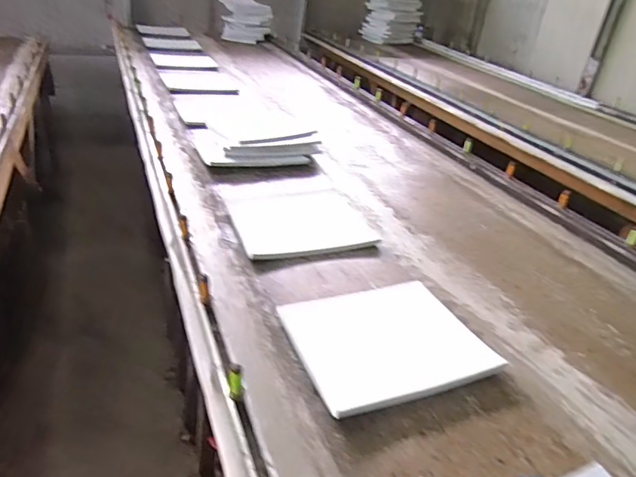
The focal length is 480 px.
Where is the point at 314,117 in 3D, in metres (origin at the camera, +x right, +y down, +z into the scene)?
(-0.014, -0.440, 1.733)

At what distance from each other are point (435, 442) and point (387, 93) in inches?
78.65

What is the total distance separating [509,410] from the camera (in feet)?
2.119

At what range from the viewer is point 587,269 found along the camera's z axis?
3.178 feet

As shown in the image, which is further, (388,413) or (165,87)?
(165,87)

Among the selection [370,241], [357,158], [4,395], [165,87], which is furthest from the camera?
[165,87]

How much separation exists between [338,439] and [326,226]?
517 millimetres

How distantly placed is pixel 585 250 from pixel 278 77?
1.600 meters

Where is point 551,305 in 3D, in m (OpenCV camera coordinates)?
(0.412, 0.118, 0.845)

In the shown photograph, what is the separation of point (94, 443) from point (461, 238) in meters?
1.262

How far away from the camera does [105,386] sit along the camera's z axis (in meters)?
1.628

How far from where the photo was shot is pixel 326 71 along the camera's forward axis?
7.601ft

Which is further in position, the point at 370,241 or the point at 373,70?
the point at 373,70

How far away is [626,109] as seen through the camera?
216.1 centimetres

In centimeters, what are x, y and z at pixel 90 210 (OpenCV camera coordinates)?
(-104.5, -13.0, 218.8)

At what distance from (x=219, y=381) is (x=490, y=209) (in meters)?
0.854

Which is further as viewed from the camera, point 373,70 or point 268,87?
point 373,70

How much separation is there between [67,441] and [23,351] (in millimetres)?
370

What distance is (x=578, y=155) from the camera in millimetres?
1498

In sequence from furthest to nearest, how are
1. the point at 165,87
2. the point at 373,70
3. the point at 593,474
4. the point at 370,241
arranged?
the point at 373,70 → the point at 165,87 → the point at 370,241 → the point at 593,474

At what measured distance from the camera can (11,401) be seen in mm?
1521

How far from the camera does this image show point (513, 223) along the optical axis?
1.116 m

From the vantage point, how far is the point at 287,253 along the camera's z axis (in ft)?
2.968
